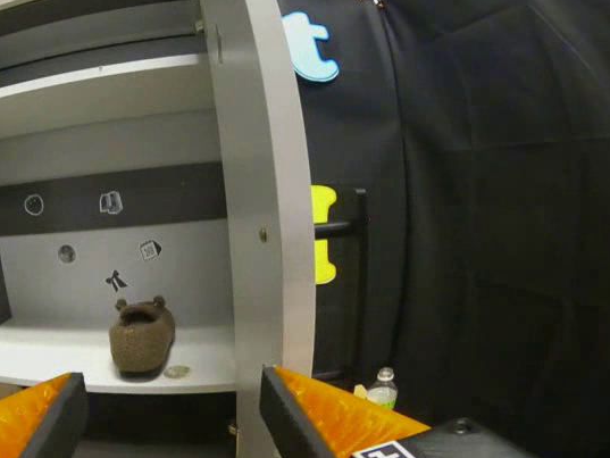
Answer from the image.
Tell me: pixel [305, 260] or pixel [18, 323], which is nearer the camera?

pixel [305, 260]

Need the closer of pixel [394, 14] and pixel [84, 186] to the camera.

pixel [84, 186]

Which is nearer to the camera, would you say: pixel [170, 272] or pixel [273, 164]?

pixel [273, 164]

Calculate the distance from pixel [18, 323] to pixel [305, 260]. Give it in millimetres. Leave out the unit.

706

Please tell me the depth of pixel [174, 313] as seen from the camera. Give it in millimetres. Leave out the unit.

671

Estimate how far pixel [174, 313] lies from pixel [394, 14] in the physical scene. Give it in millimetres. Leave out the unit.

1250

